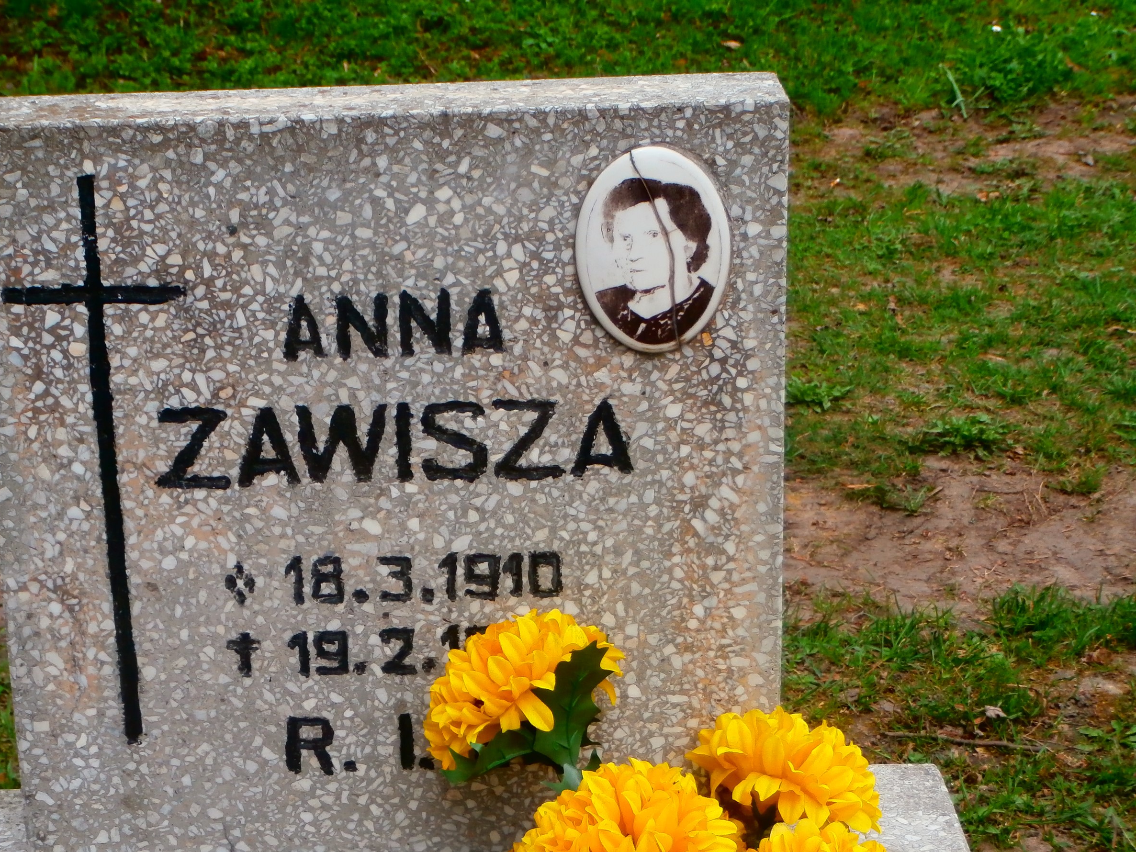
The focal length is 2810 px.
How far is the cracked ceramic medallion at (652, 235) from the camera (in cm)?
191.5
